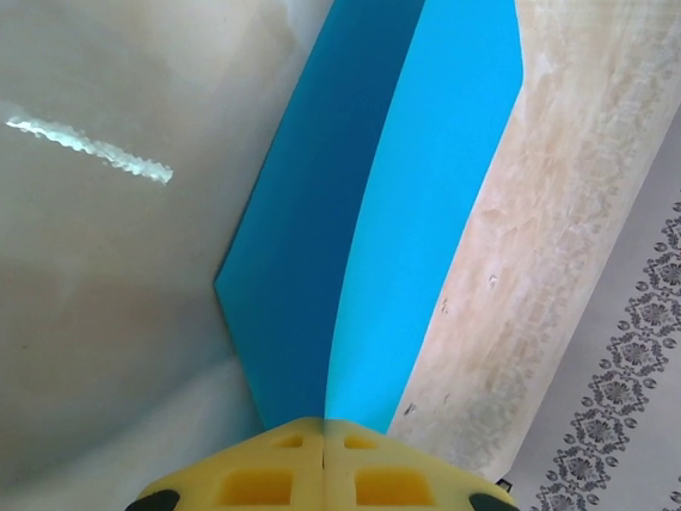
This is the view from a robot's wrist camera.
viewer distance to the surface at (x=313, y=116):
9 cm
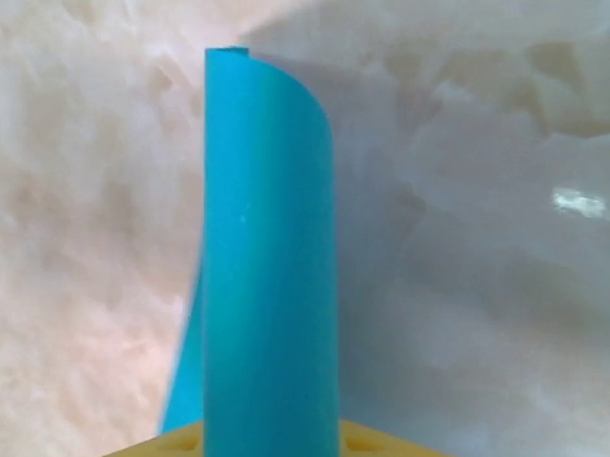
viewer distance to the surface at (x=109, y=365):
22 cm
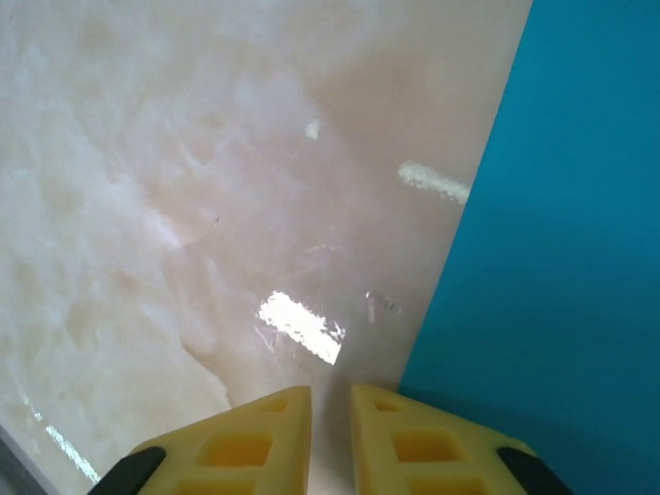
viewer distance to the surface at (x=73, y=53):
13 cm
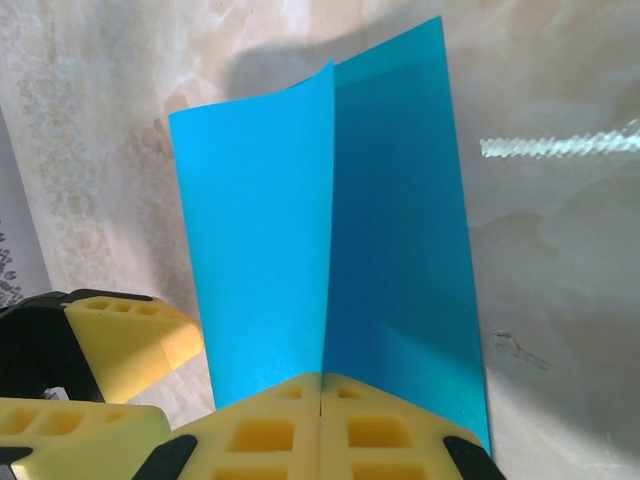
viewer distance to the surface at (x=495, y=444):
10 cm
